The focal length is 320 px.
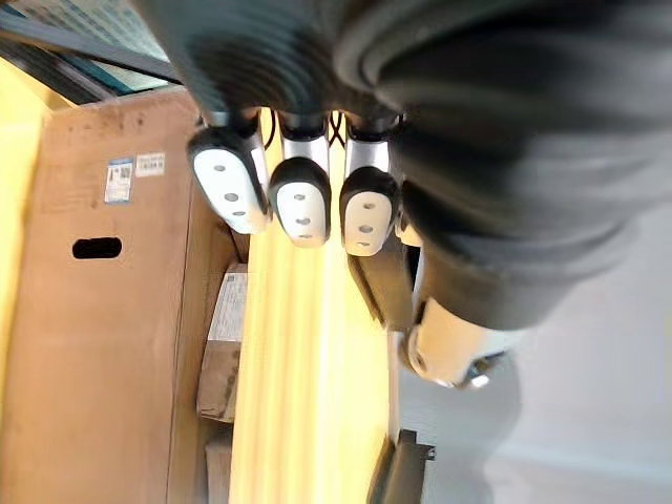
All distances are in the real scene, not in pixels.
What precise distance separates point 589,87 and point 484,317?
7.2 cm

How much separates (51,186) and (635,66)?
0.586 metres

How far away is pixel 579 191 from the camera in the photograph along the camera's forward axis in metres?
0.061

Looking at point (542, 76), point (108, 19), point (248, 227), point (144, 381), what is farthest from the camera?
point (108, 19)

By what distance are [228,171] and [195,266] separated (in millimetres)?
309

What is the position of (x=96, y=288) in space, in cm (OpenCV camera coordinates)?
(-30.1, 3.2, 38.5)

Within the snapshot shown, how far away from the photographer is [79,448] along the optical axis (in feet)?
1.169

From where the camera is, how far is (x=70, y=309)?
389 millimetres

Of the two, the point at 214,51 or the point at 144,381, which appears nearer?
the point at 214,51

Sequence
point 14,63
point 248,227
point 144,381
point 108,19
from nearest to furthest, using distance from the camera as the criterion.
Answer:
point 248,227 < point 144,381 < point 14,63 < point 108,19

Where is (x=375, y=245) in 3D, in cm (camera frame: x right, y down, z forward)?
(1.2, -0.6, 11.1)

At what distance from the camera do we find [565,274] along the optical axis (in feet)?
0.271

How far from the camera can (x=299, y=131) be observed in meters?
0.105

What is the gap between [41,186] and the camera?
0.431m

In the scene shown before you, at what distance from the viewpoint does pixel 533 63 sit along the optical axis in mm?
47

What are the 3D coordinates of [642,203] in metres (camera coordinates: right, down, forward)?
(0.062, -0.012, 0.064)

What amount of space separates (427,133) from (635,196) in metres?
0.044

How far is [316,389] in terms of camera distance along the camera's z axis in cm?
17.5

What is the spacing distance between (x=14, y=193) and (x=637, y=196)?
0.637 meters

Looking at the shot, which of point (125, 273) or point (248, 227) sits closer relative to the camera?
point (248, 227)

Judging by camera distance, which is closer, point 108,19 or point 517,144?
point 517,144

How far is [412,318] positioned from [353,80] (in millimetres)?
245

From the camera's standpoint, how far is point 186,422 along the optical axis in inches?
13.38
